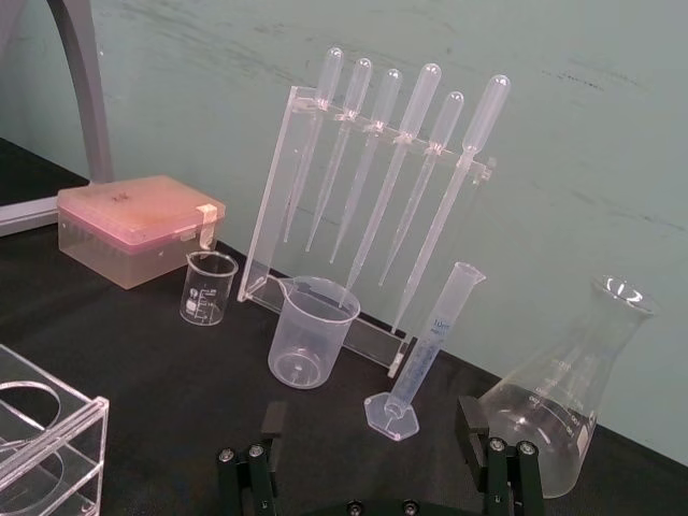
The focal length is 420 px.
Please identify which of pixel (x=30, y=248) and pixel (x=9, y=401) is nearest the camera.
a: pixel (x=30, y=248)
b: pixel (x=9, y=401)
b: pixel (x=9, y=401)
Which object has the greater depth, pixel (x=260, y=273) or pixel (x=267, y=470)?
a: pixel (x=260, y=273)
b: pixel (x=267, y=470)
a: pixel (x=260, y=273)
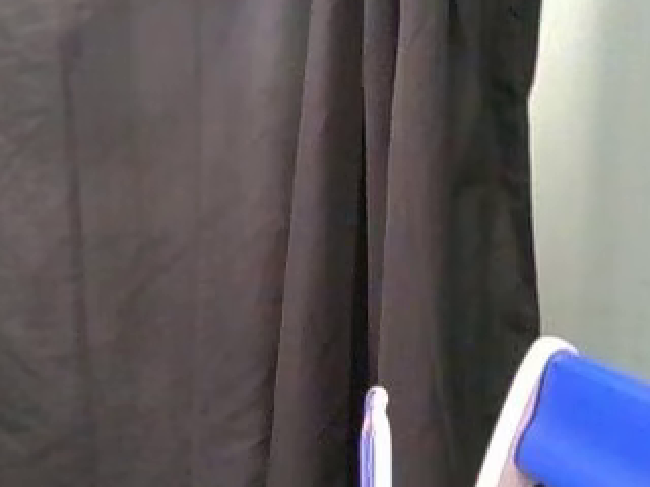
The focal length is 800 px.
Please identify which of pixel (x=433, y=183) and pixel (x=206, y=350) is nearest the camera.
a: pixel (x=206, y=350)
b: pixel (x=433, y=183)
b: pixel (x=433, y=183)
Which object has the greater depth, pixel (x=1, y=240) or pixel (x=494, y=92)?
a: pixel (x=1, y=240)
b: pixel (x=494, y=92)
a: pixel (x=1, y=240)
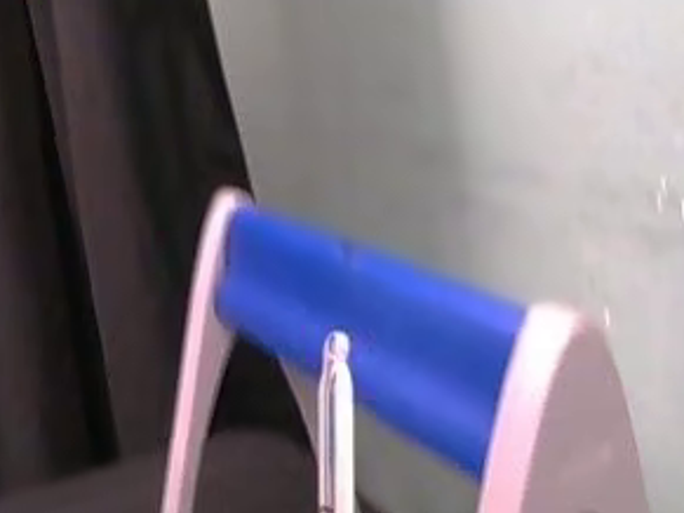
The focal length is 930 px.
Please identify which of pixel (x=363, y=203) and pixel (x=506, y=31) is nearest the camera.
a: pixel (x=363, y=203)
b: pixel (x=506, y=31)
b: pixel (x=506, y=31)
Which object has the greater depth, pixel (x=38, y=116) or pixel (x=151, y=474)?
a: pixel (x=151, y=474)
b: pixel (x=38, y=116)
b: pixel (x=38, y=116)
